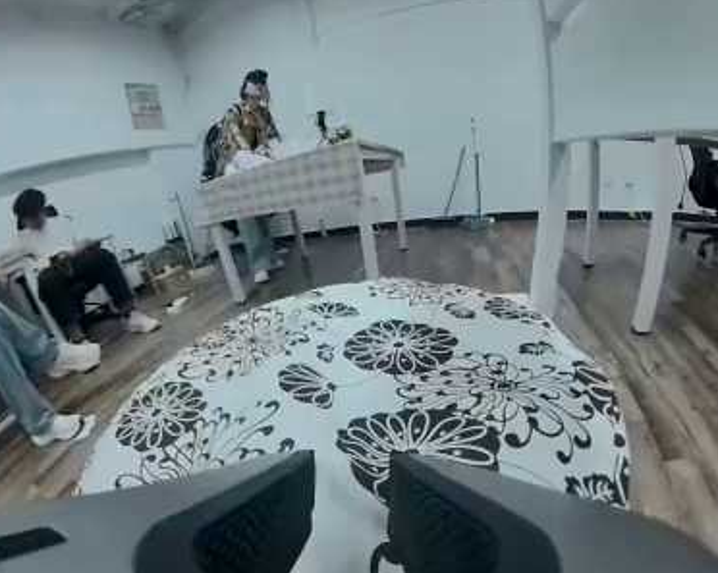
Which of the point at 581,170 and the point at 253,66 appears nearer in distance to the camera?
the point at 581,170

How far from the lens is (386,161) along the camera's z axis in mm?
1929

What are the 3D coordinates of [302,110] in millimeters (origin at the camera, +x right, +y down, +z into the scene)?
(-596, -1890, 2850)

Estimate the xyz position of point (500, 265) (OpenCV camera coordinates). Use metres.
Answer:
(0.852, -0.134, 1.657)

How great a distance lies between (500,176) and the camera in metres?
2.589

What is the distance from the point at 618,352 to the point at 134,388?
1917mm

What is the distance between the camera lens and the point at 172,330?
1580 millimetres

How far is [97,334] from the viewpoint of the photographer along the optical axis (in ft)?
5.706

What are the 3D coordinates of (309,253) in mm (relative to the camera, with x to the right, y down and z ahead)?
(-464, -313, 2722)

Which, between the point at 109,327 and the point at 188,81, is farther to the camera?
the point at 188,81

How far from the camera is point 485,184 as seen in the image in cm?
266.0

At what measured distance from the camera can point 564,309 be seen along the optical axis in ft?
3.565

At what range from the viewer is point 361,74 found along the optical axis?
255.2 centimetres

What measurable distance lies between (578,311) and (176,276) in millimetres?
3253

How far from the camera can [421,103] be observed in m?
2.531

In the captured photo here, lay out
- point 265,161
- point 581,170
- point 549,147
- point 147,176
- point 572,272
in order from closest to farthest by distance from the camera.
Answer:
point 549,147 < point 572,272 < point 265,161 < point 581,170 < point 147,176

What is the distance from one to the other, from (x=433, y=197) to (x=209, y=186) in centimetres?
212.9

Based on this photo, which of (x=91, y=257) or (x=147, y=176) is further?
(x=147, y=176)

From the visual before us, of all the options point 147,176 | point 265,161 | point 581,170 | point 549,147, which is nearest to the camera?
point 549,147

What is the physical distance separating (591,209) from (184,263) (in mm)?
3499

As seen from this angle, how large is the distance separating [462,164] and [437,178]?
10.86 inches

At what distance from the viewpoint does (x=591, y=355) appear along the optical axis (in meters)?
0.804

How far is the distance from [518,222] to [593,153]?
1.431m
